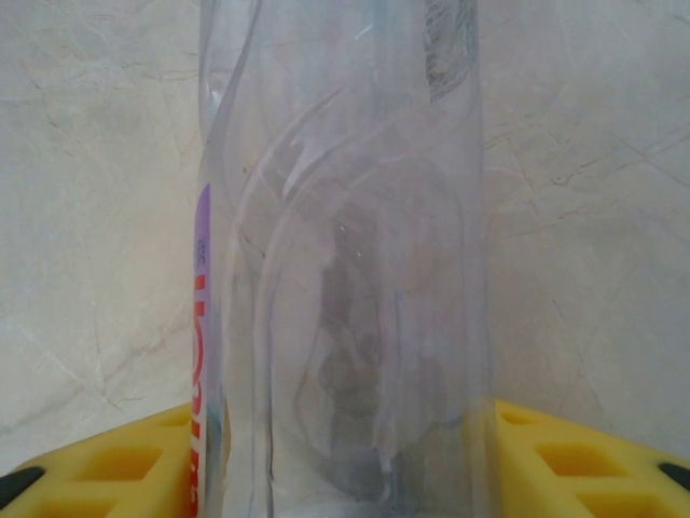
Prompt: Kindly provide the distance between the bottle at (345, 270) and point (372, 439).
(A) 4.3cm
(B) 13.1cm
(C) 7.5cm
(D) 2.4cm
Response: A

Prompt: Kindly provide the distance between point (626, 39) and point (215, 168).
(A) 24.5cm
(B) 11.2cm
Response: B

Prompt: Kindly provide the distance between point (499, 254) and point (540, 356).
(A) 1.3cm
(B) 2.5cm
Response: B

